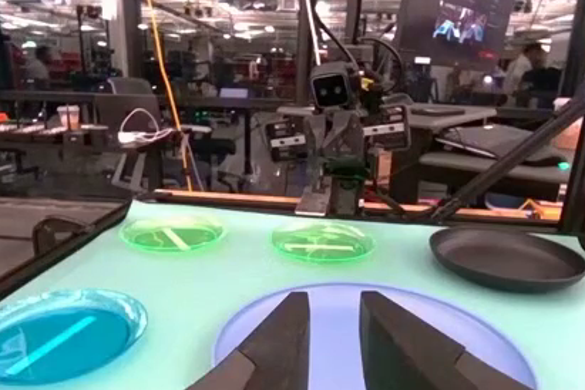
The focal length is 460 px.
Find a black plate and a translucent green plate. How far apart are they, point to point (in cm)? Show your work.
Black plate: at (510, 261), depth ≈ 63.0 cm
Translucent green plate: at (320, 241), depth ≈ 67.1 cm
Gap across the image ≈ 25.9 cm
Depth gap = 67.1 - 63.0 = 4.1 cm
Straight-line distance = √(gap across the image² + depth gap²) = √(25.9² + 4.1²) = 26.2 cm
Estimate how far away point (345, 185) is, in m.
0.754
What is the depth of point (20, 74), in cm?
322.9
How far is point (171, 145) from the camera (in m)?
2.288
